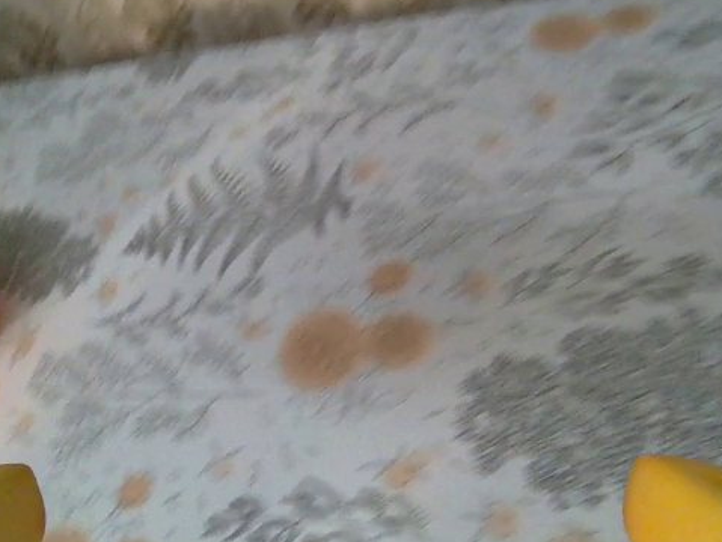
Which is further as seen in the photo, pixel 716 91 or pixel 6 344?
pixel 6 344

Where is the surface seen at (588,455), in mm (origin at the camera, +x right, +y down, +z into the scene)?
(98, 80, 260)

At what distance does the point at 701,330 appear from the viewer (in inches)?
10.92

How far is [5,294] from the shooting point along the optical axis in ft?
1.284

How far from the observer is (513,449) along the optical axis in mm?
268

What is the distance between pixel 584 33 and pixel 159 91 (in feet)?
1.057

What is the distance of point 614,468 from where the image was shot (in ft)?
0.838

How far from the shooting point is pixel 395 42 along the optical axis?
0.433 metres

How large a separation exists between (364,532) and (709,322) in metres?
0.185

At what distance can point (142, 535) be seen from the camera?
0.931 ft

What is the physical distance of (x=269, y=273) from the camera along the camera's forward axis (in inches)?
13.76

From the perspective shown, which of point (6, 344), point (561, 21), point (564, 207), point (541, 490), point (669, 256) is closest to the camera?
point (541, 490)

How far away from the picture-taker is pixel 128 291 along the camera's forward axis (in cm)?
36.7

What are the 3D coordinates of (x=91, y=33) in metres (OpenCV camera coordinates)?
(-0.242, -0.213, 0.509)

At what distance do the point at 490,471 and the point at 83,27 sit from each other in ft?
1.622

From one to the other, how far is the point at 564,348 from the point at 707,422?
6.4cm

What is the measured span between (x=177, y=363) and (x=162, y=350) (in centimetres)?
1.5

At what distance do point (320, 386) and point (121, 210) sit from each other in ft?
0.684

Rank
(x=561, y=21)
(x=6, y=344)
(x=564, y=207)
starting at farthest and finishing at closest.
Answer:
(x=561, y=21) > (x=6, y=344) > (x=564, y=207)

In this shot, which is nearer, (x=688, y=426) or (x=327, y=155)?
(x=688, y=426)

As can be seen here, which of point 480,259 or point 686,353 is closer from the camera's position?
point 686,353

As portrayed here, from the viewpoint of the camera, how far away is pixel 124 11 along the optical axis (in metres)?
0.487

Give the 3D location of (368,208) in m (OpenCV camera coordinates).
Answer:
(0.004, -0.038, 0.358)
